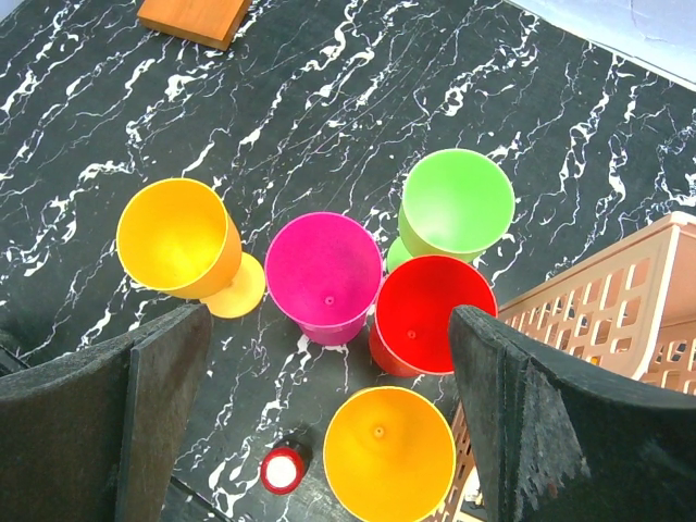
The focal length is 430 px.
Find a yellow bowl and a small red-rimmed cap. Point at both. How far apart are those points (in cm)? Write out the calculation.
Yellow bowl: pixel (389, 454), depth ≈ 35.6 cm
Small red-rimmed cap: pixel (281, 467), depth ≈ 34.4 cm
Difference across the image ≈ 8.9 cm
Depth difference = 35.6 − 34.4 = 1.2 cm
Distance = √(difference across the image² + depth difference²) = √(8.9² + 1.2²) = 9.0 cm
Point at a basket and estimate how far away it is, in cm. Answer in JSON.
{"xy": [620, 310], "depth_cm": 21.1}
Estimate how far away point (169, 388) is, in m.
0.119
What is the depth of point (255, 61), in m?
0.542
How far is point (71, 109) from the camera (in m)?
0.523
